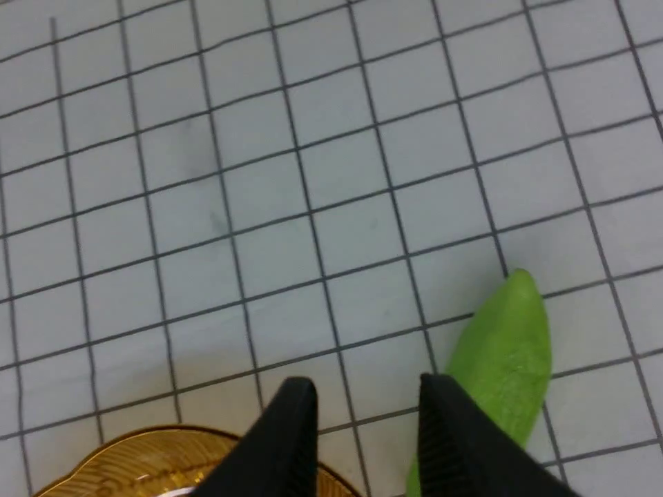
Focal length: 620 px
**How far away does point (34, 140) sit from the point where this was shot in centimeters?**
About 40.3 cm from the camera.

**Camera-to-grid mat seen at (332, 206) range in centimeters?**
Estimated at 35.6 cm.

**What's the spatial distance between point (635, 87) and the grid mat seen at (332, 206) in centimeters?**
Just about 17.6 cm.

